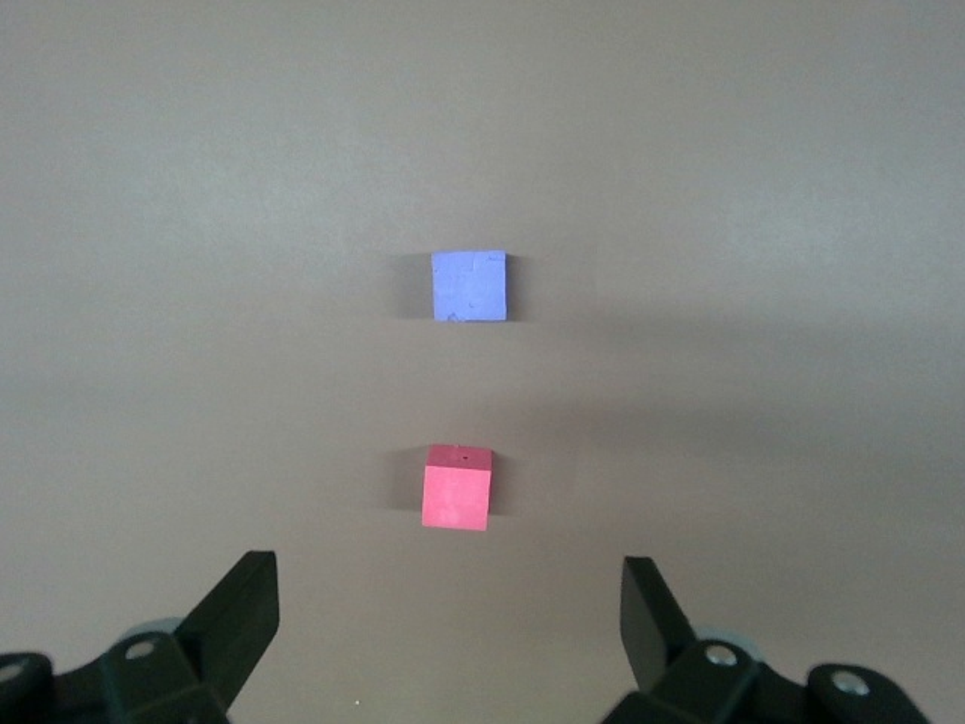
Determine how far the end effector tips are from the pinkish-red cube at (457, 471). A rough figure will do.
0.37 m

Depth estimate for the blue-purple cube at (468, 278), please. A rough figure will do.
0.49 m

